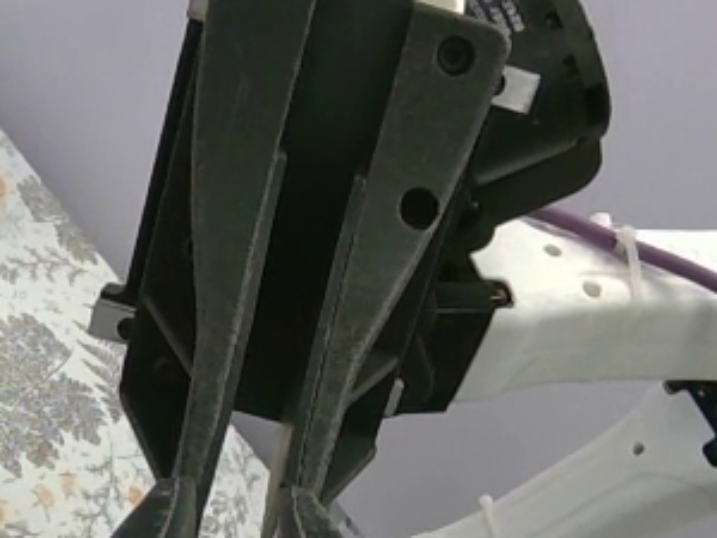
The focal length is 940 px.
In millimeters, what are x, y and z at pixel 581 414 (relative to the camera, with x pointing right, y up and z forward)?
(193, -129, 838)

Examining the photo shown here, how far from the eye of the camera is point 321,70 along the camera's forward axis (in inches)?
8.21

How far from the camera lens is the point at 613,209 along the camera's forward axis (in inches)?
31.10

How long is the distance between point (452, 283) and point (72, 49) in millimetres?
567

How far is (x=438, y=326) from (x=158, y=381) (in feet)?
0.483

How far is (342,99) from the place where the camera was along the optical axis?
0.210 metres

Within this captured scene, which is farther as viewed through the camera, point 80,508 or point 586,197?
point 586,197

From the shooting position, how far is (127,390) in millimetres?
208

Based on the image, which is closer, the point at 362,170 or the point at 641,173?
the point at 362,170

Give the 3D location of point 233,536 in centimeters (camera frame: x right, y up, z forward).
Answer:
(-9.6, -20.5, 69.8)

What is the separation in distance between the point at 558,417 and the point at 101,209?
44.3 centimetres

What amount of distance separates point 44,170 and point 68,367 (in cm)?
25.3

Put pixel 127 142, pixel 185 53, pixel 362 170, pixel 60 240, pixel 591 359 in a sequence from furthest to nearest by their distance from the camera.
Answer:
pixel 127 142 → pixel 60 240 → pixel 591 359 → pixel 185 53 → pixel 362 170

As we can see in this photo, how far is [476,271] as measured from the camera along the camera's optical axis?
1.164 feet

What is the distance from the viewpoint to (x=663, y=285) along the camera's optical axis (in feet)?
1.259

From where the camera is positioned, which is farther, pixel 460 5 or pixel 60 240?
pixel 60 240

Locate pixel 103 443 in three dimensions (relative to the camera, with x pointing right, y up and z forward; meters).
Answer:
(-0.175, -0.119, 0.623)

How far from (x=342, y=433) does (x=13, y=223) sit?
56.0 cm

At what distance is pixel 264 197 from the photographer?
18.8 centimetres

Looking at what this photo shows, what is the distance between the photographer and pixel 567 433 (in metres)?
0.843

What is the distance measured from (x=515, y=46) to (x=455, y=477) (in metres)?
0.635

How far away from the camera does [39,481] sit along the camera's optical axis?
53.9 cm

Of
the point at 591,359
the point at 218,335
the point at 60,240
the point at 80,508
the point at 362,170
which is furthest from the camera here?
the point at 60,240
